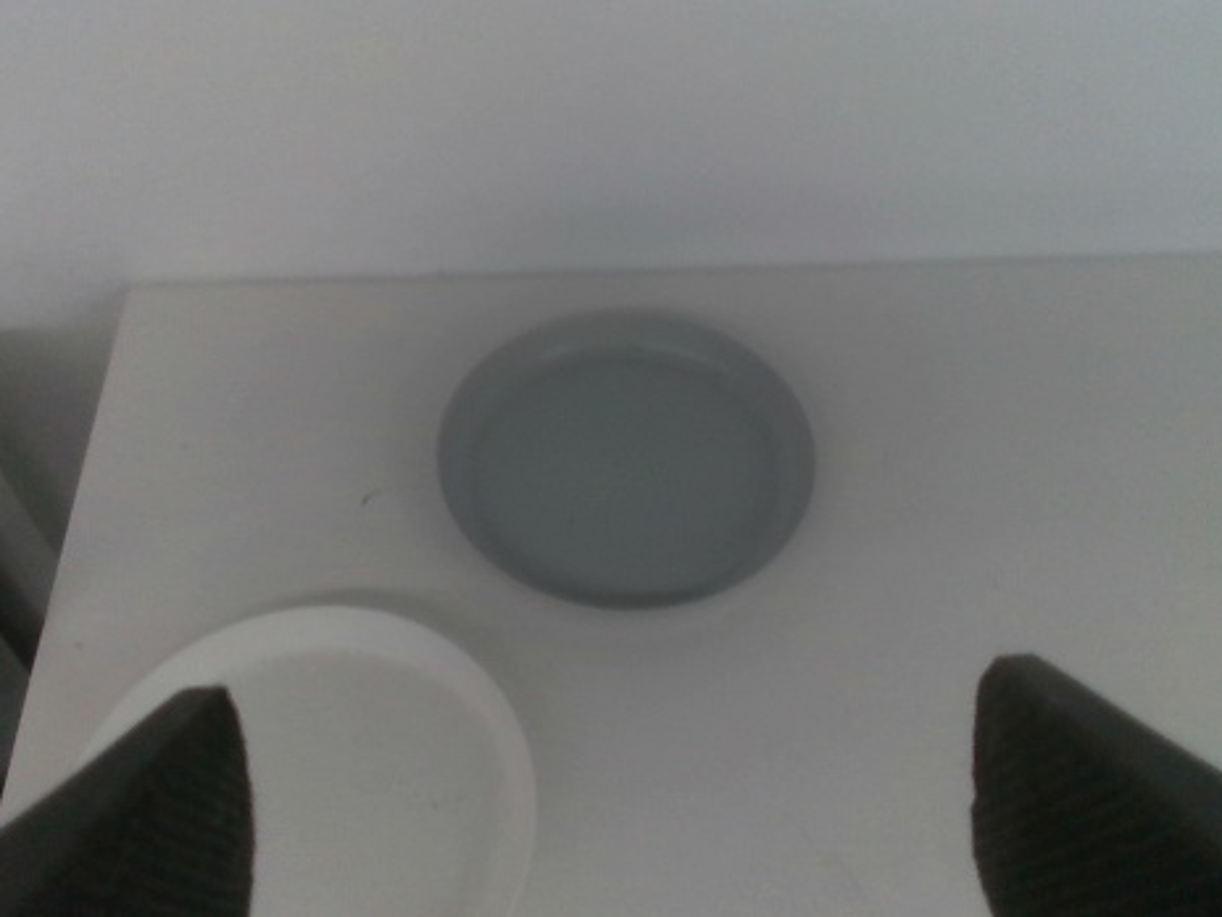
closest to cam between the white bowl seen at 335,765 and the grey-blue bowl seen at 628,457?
The white bowl.

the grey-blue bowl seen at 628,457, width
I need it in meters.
Approximately 0.188 meters.

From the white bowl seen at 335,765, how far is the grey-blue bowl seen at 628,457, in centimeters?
Approximately 20.8 centimeters.

